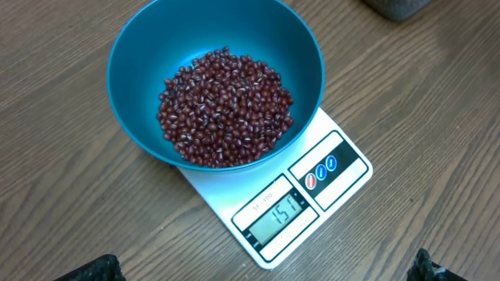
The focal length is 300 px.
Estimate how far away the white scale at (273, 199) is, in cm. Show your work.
Real size ≈ 15.0 cm
Edge pixels: (223, 221), (338, 127)
Apparent size = √((338 - 223)² + (221 - 127)²) = 149 px
Distance = focal length × real size / apparent size = 300 × 15.0 / 149 = 30.2 cm
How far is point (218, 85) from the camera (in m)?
0.28
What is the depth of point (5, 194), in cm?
29.2
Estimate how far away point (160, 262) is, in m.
0.28
